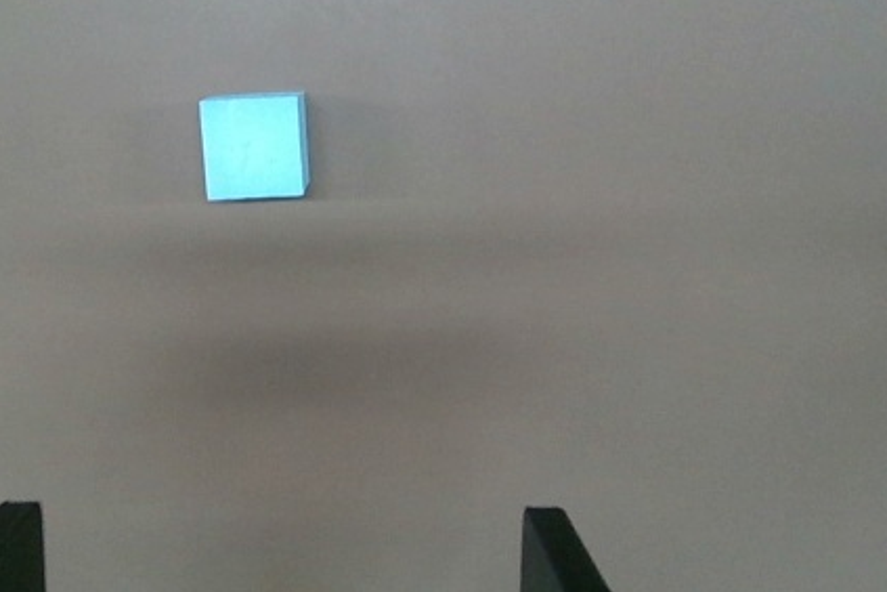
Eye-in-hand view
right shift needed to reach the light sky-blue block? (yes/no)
no

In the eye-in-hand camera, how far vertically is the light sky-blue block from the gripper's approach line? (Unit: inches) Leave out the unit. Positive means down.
-3.2

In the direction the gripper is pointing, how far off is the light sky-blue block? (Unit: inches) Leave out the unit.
13.3

